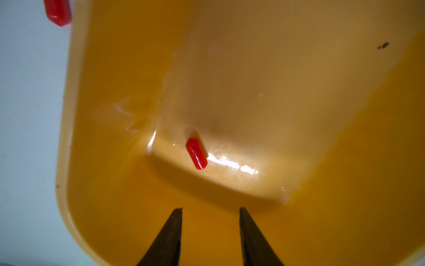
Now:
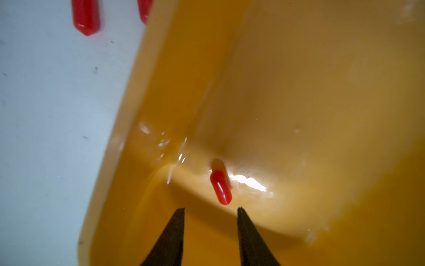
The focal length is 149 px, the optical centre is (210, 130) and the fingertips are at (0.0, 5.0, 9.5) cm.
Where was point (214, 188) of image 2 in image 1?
[190, 155]
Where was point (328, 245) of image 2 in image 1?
[300, 202]
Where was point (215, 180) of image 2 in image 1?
[190, 148]
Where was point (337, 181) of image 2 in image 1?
[304, 142]
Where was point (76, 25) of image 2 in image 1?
[49, 16]
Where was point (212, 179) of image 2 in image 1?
[188, 147]
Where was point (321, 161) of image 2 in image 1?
[287, 123]
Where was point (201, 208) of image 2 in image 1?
[181, 178]
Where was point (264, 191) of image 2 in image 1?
[238, 157]
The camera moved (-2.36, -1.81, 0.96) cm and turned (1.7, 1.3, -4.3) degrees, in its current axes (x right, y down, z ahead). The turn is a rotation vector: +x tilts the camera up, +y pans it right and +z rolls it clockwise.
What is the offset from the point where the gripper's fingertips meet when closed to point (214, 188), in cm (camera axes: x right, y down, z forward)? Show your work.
In image 1: (190, 155)
Lens distortion: small
With the camera's turn undone = (190, 155) rotated by (-1.7, -1.3, 4.3) degrees = (184, 158)
Disparity in x = 184 − 214 = -30 px
Pixels from centre = 184 − 210 = -26 px
Depth = (focal length × move right − pixels from centre × move ahead) / disparity = (149 × (-2.36) − (-26) × 0.96) / (-30) = (-351.64 − (-24.96)) / (-30) = -326.68 / (-30) = 10.9 cm
Right of the camera ≈ 0.4 cm
Down from the camera ≈ 4.0 cm
Offset = (right, down, depth) − fingertips = (0.4, 4.0, 10.9) − (0.0, 5.0, 9.5) = (0.4, -1.0, 1.4) cm
Between the fingers? no
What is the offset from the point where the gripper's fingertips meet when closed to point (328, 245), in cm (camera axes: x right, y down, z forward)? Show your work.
In image 1: (300, 202)
Lens distortion: small
With the camera's turn undone = (300, 202) rotated by (-1.7, -1.3, 4.3) degrees = (291, 213)
Disparity in x = 291 − 328 = -37 px
Pixels from centre = 291 − 210 = 81 px
Depth = (focal length × move right − pixels from centre × move ahead) / disparity = (149 × (-2.36) − 81 × 0.96) / (-37) = (-351.64 − 77.76) / (-37) = -429.4 / (-37) = 11.6 cm
Right of the camera ≈ 9.3 cm
Down from the camera ≈ 8.4 cm
Offset = (right, down, depth) − fingertips = (9.3, 8.4, 11.6) − (0.0, 5.0, 9.5) = (9.3, 3.4, 2.1) cm
Between the fingers? no
